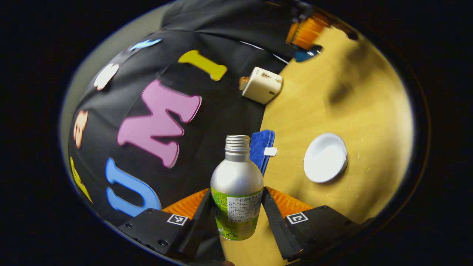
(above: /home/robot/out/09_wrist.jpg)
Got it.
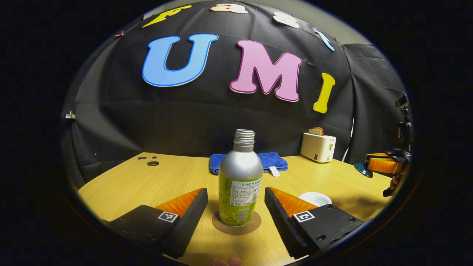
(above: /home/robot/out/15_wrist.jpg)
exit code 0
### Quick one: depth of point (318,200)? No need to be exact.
21 cm

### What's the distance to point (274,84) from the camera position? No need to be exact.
50 cm

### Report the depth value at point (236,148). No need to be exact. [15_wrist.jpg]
16 cm

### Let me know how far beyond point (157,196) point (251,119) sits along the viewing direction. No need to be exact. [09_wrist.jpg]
23 cm

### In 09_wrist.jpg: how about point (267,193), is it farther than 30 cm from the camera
No

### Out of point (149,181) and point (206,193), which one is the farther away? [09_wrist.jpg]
Point (149,181)

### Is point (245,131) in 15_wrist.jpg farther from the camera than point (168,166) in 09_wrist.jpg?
No

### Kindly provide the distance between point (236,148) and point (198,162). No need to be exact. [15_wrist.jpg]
37 cm

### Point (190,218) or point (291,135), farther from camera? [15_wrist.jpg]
Point (291,135)

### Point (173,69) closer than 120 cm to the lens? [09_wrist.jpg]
Yes

